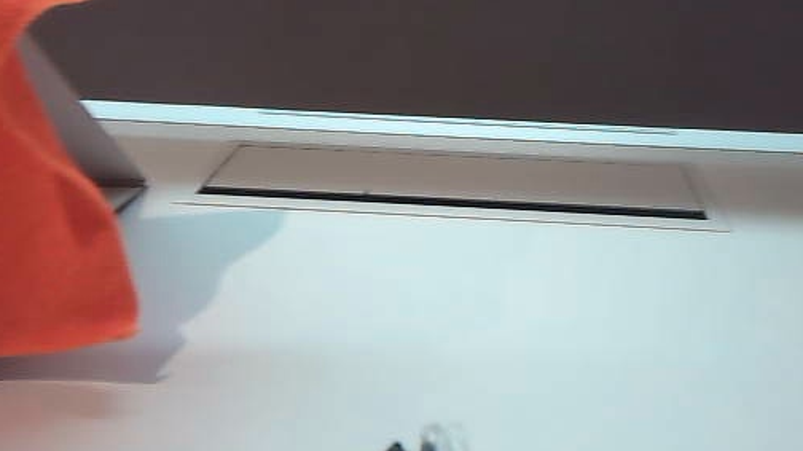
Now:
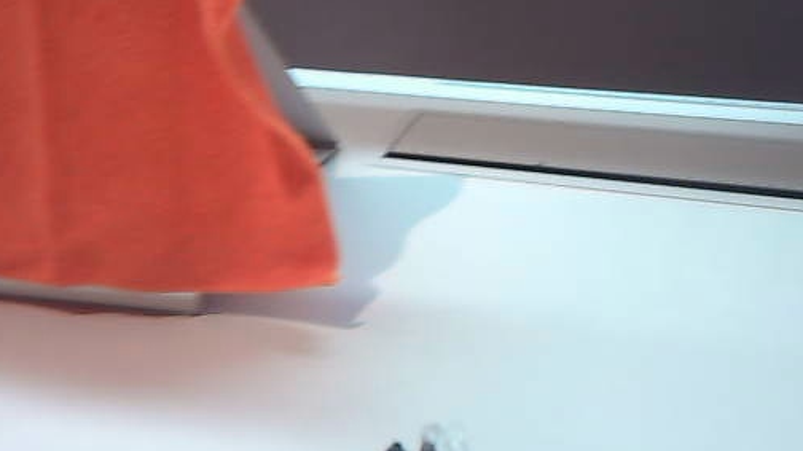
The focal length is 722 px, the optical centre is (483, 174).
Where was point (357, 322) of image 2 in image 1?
[161, 376]
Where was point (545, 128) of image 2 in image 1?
[370, 156]
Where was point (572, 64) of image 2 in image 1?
[395, 92]
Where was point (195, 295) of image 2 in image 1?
out of view
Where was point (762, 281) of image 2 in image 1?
[574, 295]
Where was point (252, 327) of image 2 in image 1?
[42, 391]
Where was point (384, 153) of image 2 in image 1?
[199, 189]
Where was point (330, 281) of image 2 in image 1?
[129, 334]
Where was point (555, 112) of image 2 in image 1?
[380, 139]
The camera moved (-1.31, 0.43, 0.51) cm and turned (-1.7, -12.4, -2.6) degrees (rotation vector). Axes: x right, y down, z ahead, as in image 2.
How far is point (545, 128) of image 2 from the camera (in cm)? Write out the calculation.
In image 1: (370, 156)
Lens distortion: small
With the camera's turn undone = (370, 156) rotated by (1.7, 12.4, 2.6) degrees = (529, 133)
Disparity in x = 529 − 545 = -16 px
Pixels from centre = 529 − 483 = 46 px
Depth = (focal length × move right − pixels from centre × move ahead) / disparity = (722 × (-1.31) − 46 × 0.51) / (-16) = (-945.82 − 23.46) / (-16) = -969.28 / (-16) = 60.6 cm
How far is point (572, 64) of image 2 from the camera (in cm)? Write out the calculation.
In image 1: (395, 92)
Lens distortion: small
With the camera's turn undone = (395, 92) rotated by (1.7, 12.4, 2.6) degrees = (556, 70)
Disparity in x = 556 − 572 = -16 px
Pixels from centre = 556 − 483 = 73 px
Depth = (focal length × move right − pixels from centre × move ahead) / disparity = (722 × (-1.31) − 73 × 0.51) / (-16) = (-945.82 − 37.23) / (-16) = -983.05 / (-16) = 61.4 cm
